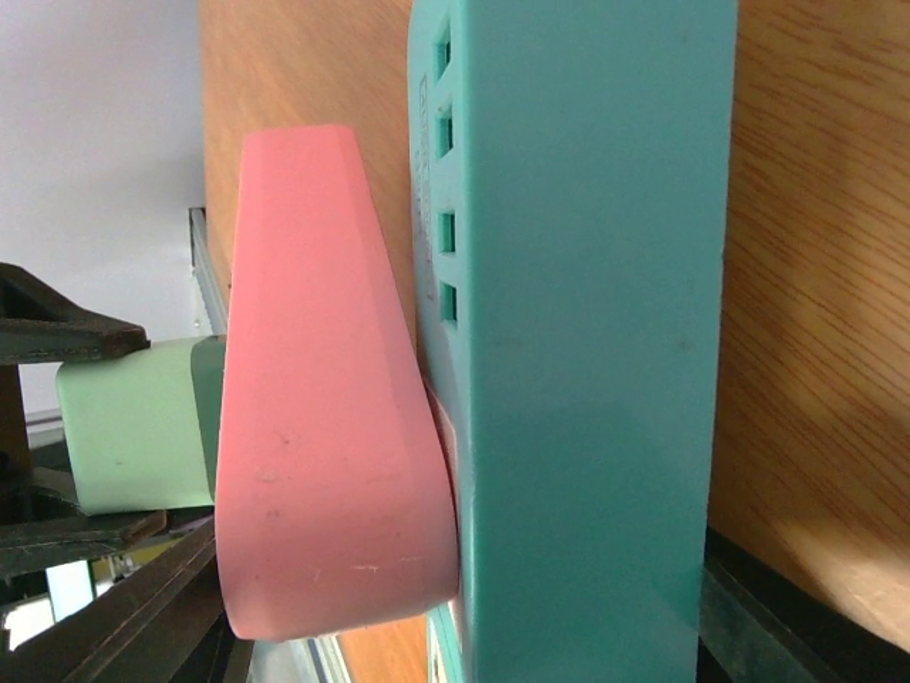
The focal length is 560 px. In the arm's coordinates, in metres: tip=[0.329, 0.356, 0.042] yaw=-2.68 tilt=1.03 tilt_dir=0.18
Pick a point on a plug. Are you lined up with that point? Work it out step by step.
Plug: at (135, 427)
Going straight down, the gripper lands at: (600, 486)
Error right in the image ≈ -0.072 m
Error up in the image ≈ 0.004 m
Image right, in the arm's axes = (cos(yaw), sin(yaw)) = (cos(-2.68), sin(-2.68)) = (-0.895, -0.445)
Image up, in the arm's axes = (-sin(yaw), cos(yaw)) = (0.445, -0.895)
Move = error right * image right + error up * image up = -0.072 * (-0.895, -0.445) + 0.004 * (0.445, -0.895) = (0.066, 0.028) m
Target = tip + move = (0.329, 0.356) + (0.066, 0.028) = (0.395, 0.384) m
Distance to move = sqrt(0.066^2 + 0.028^2) = 0.072 m
Lined up (within 0.02 m)? 0.072 >= 0.02, so no
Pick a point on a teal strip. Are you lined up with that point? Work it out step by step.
Teal strip: at (583, 356)
Going straight down, the gripper lands at: (600, 486)
Error right in the image ≈ 0.031 m (measured parallel to the ground, though from here the point appears left of the landing spot)
Error up in the image ≈ 0.038 m
Image right, in the arm's axes = (cos(yaw), sin(yaw)) = (cos(-2.68), sin(-2.68)) = (-0.895, -0.445)
Image up, in the arm's axes = (-sin(yaw), cos(yaw)) = (0.445, -0.895)
Move = error right * image right + error up * image up = 0.031 * (-0.895, -0.445) + 0.038 * (0.445, -0.895) = (-0.011, -0.048) m
Target = tip + move = (0.329, 0.356) + (-0.011, -0.048) = (0.318, 0.308) m
Distance to move = sqrt((-0.011)^2 + (-0.048)^2) = 0.049 m
Lined up (within 0.02 m)? 0.049 >= 0.02, so no
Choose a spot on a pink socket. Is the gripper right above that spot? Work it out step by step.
Pink socket: at (327, 413)
Going straight down, the gripper lands at: (600, 486)
Error right in the image ≈ 0.000 m
Error up in the image ≈ 0.025 m
Image right, in the arm's axes = (cos(yaw), sin(yaw)) = (cos(-2.68), sin(-2.68)) = (-0.895, -0.445)
Image up, in the arm's axes = (-sin(yaw), cos(yaw)) = (0.445, -0.895)
Move = error right * image right + error up * image up = 0.000 * (-0.895, -0.445) + 0.025 * (0.445, -0.895) = (0.011, -0.022) m
Target = tip + move = (0.329, 0.356) + (0.011, -0.022) = (0.340, 0.334) m
Distance to move = sqrt(0.011^2 + (-0.022)^2) = 0.025 m
Lined up (within 0.02 m)? 0.025 >= 0.02, so no
